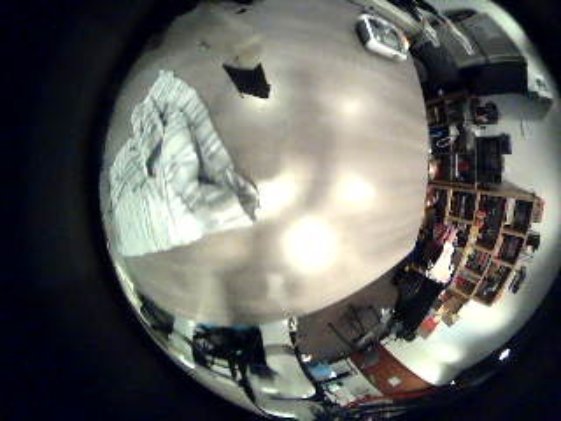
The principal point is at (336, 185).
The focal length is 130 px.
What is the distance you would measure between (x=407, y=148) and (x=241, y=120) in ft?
1.354

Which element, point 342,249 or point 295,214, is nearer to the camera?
point 295,214

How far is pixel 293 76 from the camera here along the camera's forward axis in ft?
0.665

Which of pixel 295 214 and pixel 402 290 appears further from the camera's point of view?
pixel 402 290

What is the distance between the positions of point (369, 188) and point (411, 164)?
0.180m

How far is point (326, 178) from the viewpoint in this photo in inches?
10.07

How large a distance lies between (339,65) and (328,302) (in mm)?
613

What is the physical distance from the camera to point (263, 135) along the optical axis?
0.651ft

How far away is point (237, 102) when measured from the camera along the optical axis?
0.169 meters

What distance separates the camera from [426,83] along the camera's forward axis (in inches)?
38.03

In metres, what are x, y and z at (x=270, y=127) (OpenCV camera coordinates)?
(-0.114, -0.101, 0.201)

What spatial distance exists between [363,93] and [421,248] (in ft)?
6.737

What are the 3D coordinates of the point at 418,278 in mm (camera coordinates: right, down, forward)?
(1251, 1422, 1543)

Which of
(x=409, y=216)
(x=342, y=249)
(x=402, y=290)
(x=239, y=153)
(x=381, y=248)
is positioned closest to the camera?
(x=239, y=153)

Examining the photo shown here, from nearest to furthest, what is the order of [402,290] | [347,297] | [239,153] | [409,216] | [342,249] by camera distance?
1. [239,153]
2. [342,249]
3. [409,216]
4. [347,297]
5. [402,290]

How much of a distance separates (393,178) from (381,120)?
155 millimetres

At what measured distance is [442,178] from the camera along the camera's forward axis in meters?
1.599

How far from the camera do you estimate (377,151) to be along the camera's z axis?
0.305 m

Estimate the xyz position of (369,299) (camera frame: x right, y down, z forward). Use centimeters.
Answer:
(48.5, 170.4, 154.9)

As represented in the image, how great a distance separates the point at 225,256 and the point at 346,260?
0.269m

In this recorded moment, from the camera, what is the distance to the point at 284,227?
23.0 centimetres

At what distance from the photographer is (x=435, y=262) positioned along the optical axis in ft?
3.134

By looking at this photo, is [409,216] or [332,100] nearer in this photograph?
[332,100]
